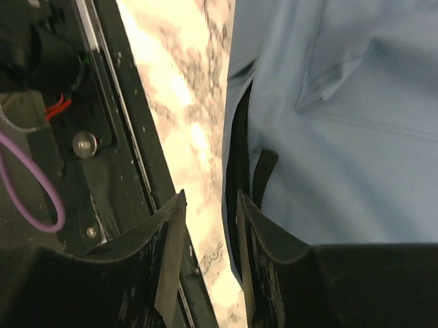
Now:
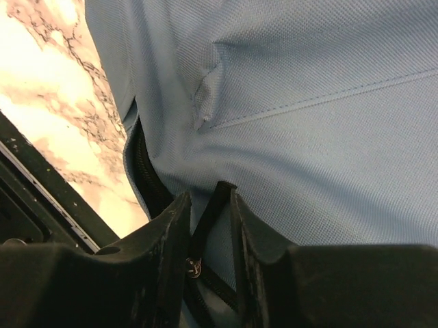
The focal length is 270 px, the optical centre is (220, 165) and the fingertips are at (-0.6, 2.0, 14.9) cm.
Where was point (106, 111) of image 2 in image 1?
[209, 66]
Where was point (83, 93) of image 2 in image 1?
[197, 44]
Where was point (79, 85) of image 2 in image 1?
[197, 35]
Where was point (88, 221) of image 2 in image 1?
[147, 147]
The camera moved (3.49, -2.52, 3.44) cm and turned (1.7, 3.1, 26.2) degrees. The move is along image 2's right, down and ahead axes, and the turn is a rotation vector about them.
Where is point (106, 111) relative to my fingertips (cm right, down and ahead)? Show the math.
Match in image 1: (209, 66)
Lens distortion: small
With the camera's turn undone = (209, 66) rotated by (-1.7, -3.1, -26.2) degrees = (154, 92)
Disparity in x = 154 - 106 = 48 px
Pixels from centre = 154 - 220 = -66 px
Depth = (focal length * move right - pixels from centre * move ahead) / disparity = (270 * 3.49 - (-66) * 3.44) / 48 = (942.3 - (-227.04)) / 48 = 1169.34 / 48 = 24.4 cm
Right of the camera ~ -10.4 cm
Down from the camera ~ -5.0 cm
From the fingertips = (right, down, depth) - fingertips = (-10.4, -5.0, 24.4) - (-0.6, 2.0, 14.9) = (-9.8, -7.0, 9.5) cm
Would the fingertips close on that exact spot? no
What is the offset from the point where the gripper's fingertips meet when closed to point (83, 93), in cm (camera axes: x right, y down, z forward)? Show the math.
Match in image 1: (197, 44)
Lens distortion: small
With the camera's turn undone = (197, 44) rotated by (-1.7, -3.1, -26.2) degrees = (134, 78)
Disparity in x = 134 - 83 = 51 px
Pixels from centre = 134 - 220 = -86 px
Depth = (focal length * move right - pixels from centre * move ahead) / disparity = (270 * 3.49 - (-86) * 3.44) / 51 = (942.3 - (-295.84)) / 51 = 1238.14 / 51 = 24.3 cm
Right of the camera ~ -12.5 cm
Down from the camera ~ -6.6 cm
From the fingertips = (right, down, depth) - fingertips = (-12.5, -6.6, 24.3) - (-0.6, 2.0, 14.9) = (-11.9, -8.6, 9.4) cm
Would the fingertips close on that exact spot? no
